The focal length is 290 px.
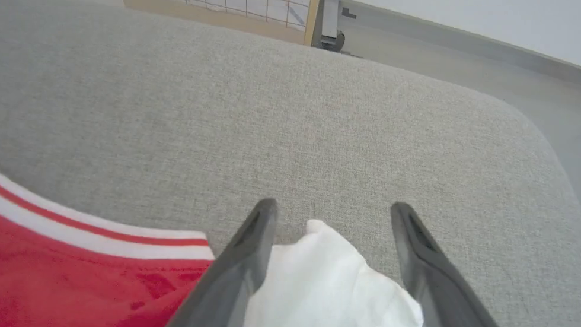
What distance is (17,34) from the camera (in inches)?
8.57

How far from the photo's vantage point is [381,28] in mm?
900

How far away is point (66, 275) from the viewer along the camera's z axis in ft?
0.444

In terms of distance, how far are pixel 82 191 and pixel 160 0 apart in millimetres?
746

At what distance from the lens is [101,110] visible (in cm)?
18.8

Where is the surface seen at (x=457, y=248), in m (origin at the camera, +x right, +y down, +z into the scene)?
(0.108, 0.055, 0.174)

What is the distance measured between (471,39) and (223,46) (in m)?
0.918

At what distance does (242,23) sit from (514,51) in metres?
0.836

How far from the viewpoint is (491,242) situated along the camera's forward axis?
7.16 inches

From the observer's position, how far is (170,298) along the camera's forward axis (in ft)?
0.440

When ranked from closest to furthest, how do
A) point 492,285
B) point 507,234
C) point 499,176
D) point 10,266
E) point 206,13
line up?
point 10,266
point 492,285
point 507,234
point 499,176
point 206,13

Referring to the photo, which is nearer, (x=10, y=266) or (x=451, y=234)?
(x=10, y=266)

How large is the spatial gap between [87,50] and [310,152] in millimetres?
171

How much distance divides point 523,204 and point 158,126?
267mm

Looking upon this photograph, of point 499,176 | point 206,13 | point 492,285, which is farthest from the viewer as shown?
point 206,13

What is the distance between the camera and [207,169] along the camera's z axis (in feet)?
0.570

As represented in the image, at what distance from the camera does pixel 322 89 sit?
0.231 meters

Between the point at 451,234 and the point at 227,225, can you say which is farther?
the point at 451,234

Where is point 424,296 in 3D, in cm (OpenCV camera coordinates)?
(3.5, 3.4, 7.0)

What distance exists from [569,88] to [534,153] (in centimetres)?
102.2

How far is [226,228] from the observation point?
156mm

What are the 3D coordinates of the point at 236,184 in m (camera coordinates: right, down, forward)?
(-0.031, 0.013, 0.171)

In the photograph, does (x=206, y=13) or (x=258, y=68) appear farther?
(x=206, y=13)
